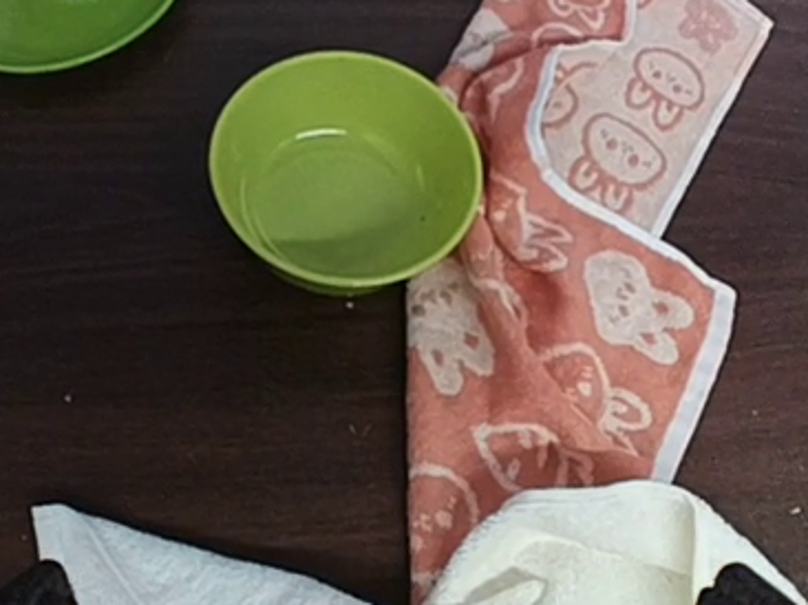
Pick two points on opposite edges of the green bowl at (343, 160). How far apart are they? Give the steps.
Real size ≈ 11.0 cm
Edges: (289, 57), (399, 279)
Apparent size = √((399 - 289)² + (279 - 57)²) = 248 px
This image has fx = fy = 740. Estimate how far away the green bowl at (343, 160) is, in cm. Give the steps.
Distance = focal length · real size / apparent size = 740 · 11.0 / 248 = 32.8 cm
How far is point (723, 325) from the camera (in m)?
0.351
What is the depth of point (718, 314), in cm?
35.3
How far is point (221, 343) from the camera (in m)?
0.313
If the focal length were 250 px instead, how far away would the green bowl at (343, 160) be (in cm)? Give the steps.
Distance = focal length · real size / apparent size = 250 · 11.0 / 248 = 11.1 cm
